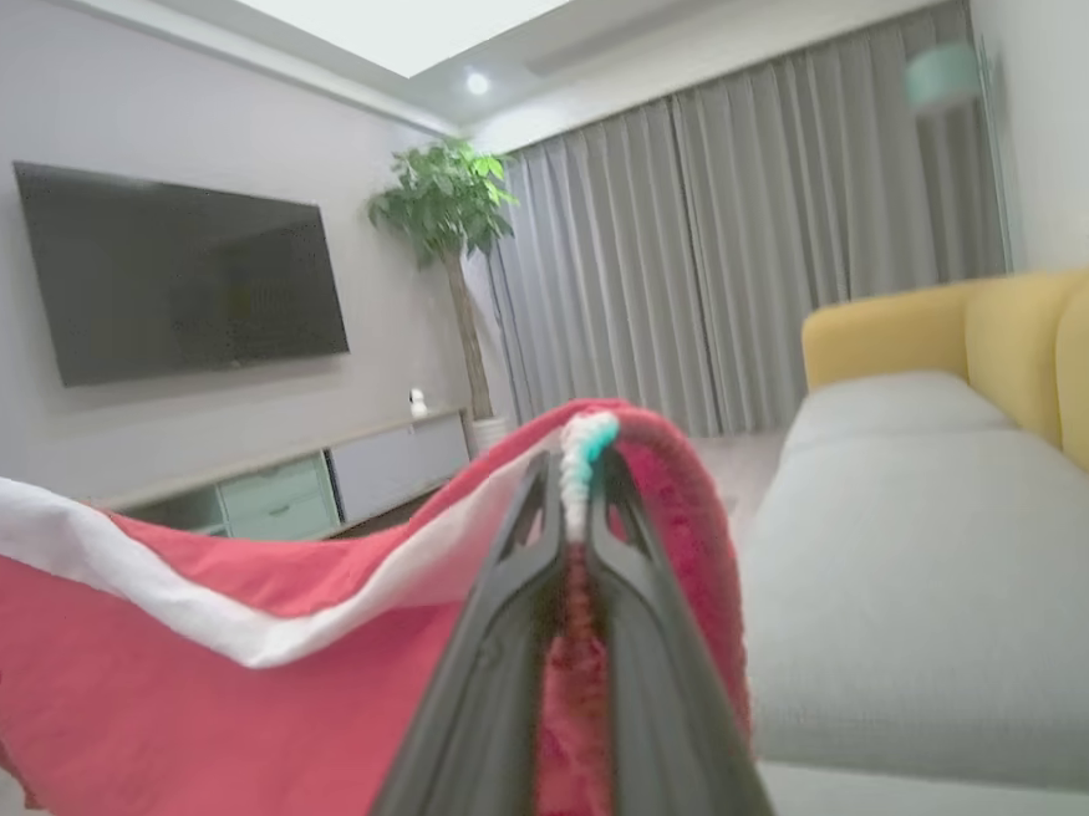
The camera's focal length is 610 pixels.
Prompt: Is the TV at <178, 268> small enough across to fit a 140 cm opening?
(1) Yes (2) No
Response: 1

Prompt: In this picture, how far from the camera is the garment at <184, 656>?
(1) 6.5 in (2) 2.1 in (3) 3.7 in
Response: 1

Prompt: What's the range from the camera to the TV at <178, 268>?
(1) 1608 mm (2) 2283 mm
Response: 2

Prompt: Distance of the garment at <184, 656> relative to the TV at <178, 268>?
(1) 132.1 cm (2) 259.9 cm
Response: 2

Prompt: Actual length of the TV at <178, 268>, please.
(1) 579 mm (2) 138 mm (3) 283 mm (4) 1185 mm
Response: 4

